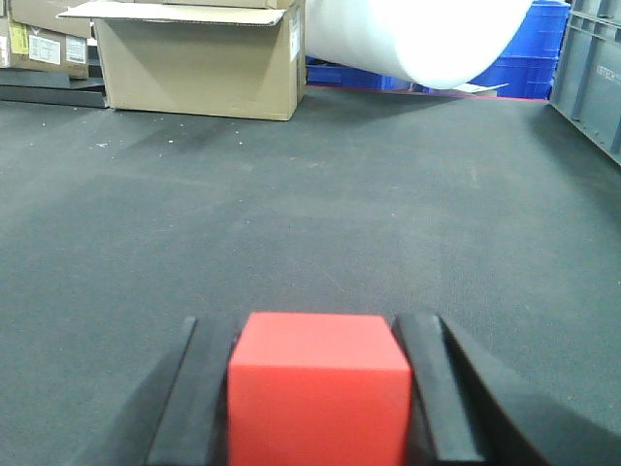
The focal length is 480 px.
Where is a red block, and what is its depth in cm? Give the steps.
Location: (320, 382)
Endpoints: (228, 389), (410, 389)
Size in pixels = 410 - 228 = 182 px
Actual size ≈ 3.3 cm
Distance = focal length · actual size / size in pixels = 480 · 3.3 / 182 = 8.7 cm
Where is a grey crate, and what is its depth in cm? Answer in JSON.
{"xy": [587, 82], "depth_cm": 99.4}
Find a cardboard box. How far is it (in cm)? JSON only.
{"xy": [201, 60], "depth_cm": 106.9}
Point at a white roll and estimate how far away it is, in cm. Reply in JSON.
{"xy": [437, 44], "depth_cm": 108.5}
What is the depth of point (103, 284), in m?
0.557
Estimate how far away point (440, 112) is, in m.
1.152
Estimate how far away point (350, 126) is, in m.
1.064
